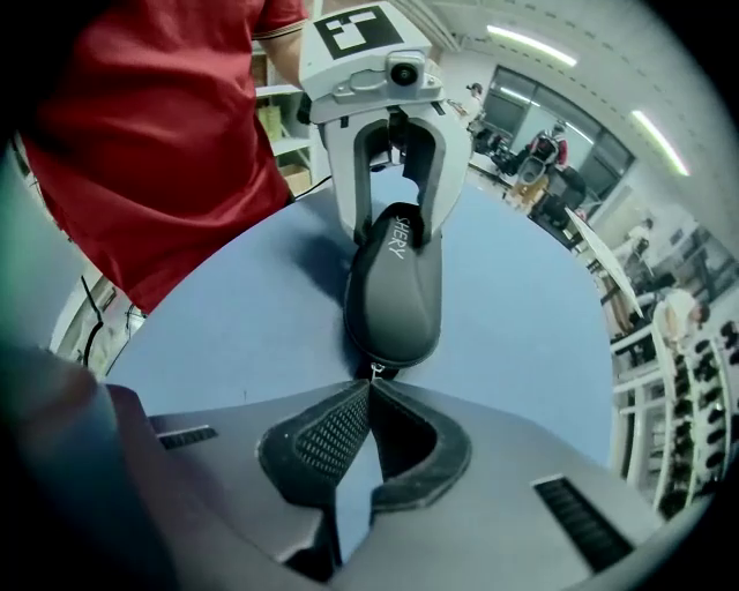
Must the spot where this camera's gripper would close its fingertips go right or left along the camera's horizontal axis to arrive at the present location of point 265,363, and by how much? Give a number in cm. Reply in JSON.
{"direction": "left", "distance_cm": 7.9}

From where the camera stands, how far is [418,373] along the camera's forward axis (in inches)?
5.18

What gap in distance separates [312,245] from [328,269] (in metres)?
0.04

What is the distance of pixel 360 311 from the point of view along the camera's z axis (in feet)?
0.32

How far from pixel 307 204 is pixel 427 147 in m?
0.19

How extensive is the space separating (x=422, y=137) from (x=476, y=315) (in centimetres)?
16.9

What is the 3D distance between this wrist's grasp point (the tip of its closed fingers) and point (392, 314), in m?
0.05

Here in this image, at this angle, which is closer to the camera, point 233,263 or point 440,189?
point 440,189

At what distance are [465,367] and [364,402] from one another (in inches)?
3.83

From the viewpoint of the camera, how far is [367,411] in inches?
3.86

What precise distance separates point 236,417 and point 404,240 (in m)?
0.20

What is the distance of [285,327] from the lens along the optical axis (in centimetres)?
13.8

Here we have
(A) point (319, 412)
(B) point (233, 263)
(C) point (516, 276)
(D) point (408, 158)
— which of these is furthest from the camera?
(C) point (516, 276)

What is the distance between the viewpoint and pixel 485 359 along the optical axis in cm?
14.3

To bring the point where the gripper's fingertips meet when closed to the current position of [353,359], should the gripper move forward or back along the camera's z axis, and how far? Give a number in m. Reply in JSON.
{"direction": "forward", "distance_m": 0.025}

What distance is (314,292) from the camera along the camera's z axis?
15.8cm

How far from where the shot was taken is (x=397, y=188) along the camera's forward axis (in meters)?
0.28

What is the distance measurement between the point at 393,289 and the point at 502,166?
14.090 ft

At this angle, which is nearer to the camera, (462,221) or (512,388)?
(512,388)

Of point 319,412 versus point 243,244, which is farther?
point 243,244

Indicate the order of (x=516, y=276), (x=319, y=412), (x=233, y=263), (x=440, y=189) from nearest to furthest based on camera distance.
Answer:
1. (x=319, y=412)
2. (x=440, y=189)
3. (x=233, y=263)
4. (x=516, y=276)

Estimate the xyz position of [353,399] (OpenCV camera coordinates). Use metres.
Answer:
(-0.011, 0.059, 0.088)

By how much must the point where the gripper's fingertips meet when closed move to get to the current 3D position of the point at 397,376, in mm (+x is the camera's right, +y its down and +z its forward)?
(26, 11, 21)

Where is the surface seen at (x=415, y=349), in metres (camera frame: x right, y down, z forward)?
(0.023, 0.030, 0.093)

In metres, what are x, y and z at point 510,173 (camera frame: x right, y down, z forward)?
(2.701, -2.383, 2.457)

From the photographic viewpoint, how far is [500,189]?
252.6cm

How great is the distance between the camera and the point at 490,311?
0.17 metres
